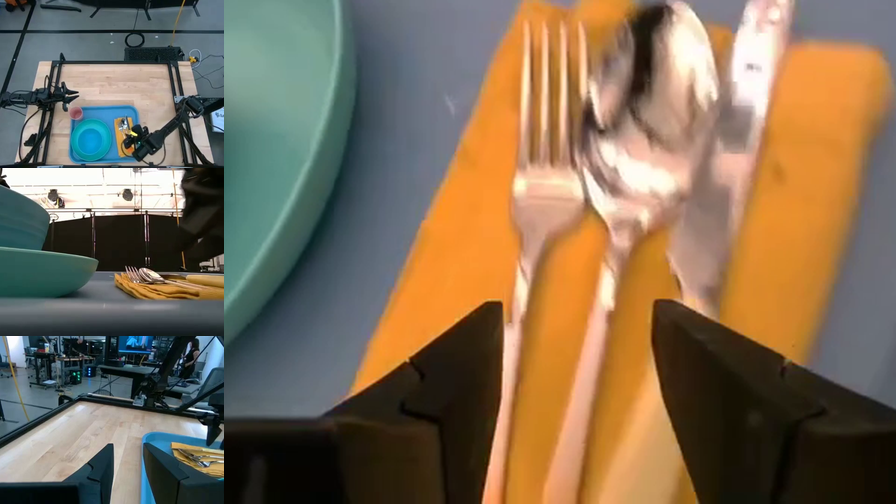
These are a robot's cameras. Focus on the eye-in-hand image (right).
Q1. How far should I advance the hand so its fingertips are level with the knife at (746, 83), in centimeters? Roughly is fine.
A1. 5 cm

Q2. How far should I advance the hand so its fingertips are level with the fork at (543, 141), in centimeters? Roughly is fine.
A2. 6 cm

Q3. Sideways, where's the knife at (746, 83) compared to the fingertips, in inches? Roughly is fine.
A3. right 2 in

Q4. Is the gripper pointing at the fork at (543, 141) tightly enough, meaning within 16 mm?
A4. no

